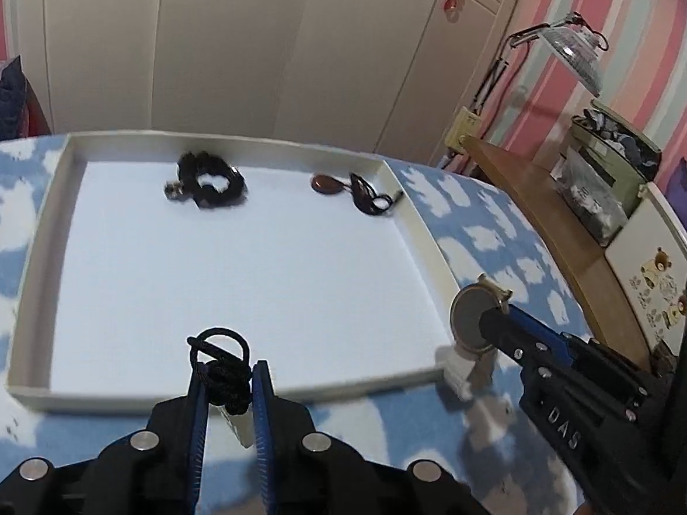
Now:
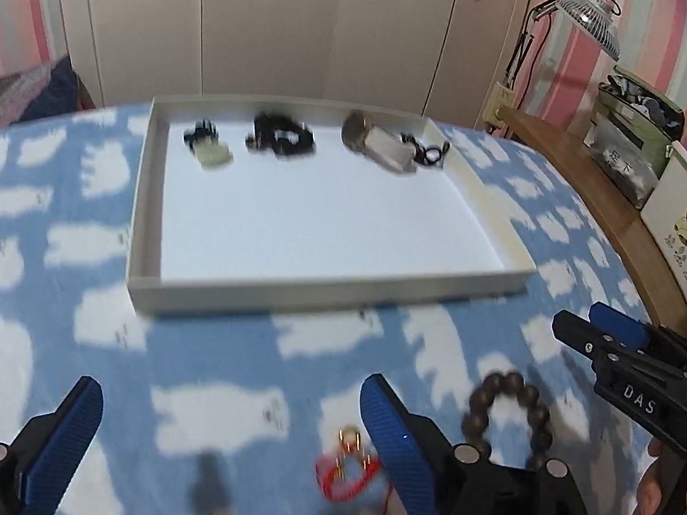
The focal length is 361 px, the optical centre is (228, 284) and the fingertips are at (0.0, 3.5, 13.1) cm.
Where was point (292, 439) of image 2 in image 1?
out of view
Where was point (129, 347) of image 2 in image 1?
[19, 442]
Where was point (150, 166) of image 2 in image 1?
[52, 224]
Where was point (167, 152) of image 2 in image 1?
[77, 200]
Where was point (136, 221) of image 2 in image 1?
[23, 304]
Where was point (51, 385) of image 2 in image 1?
out of view
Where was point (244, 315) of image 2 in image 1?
[137, 416]
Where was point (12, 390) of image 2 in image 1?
out of view
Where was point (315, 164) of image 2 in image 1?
[243, 216]
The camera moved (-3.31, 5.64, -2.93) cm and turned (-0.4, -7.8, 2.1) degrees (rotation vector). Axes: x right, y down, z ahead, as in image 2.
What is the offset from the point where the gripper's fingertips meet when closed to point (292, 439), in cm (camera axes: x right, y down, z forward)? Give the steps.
Same point in image 1: out of view, so can't triangulate
Depth ≈ 18.5 cm
Right of the camera ≈ 3.5 cm
Down from the camera ≈ 8.5 cm
Offset = (right, down, depth) - fingertips = (3.5, 8.5, 18.5) - (0.0, 3.5, 13.1) = (3.5, 5.0, 5.4) cm
Is that point where the fingertips would close? no
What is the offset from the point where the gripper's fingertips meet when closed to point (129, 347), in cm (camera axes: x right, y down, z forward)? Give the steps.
Same point in image 1: (19, 442)
Lens distortion: too large to triangulate
Depth ≈ 21.3 cm
Right of the camera ≈ -6.1 cm
Down from the camera ≈ 3.8 cm
Offset = (right, down, depth) - fingertips = (-6.1, 3.8, 21.3) - (0.0, 3.5, 13.1) = (-6.1, 0.3, 8.2) cm
Is that point where the fingertips would close? no
